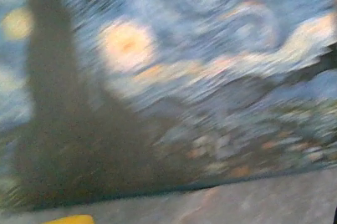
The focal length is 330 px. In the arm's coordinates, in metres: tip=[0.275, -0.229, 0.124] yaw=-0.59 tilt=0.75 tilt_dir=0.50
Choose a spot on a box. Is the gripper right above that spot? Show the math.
Box: pixel (155, 59)
Going straight down, the gripper lands at: (140, 193)
Offset right in the picture ≈ -0.009 m, ignoring height (the point only appears right of the landing spot because of the viewpoint)
Offset up in the picture ≈ 0.060 m
Picture right, in the arm's axes = (cos(yaw), sin(yaw)) = (cos(-0.59), sin(-0.59)) = (0.831, -0.556)
Picture up, in the arm's axes = (-sin(yaw), cos(yaw)) = (0.556, 0.831)
Move = offset right * picture right + offset up * picture up = -0.009 * (0.831, -0.556) + 0.060 * (0.556, 0.831) = (0.026, 0.055) m
Goal = tip + move = (0.275, -0.229) + (0.026, 0.055) = (0.301, -0.174) m
Length of the move = sqrt(0.026^2 + 0.055^2) = 0.061 m
Lined up (within 0.02 m)? 0.061 >= 0.02, so no
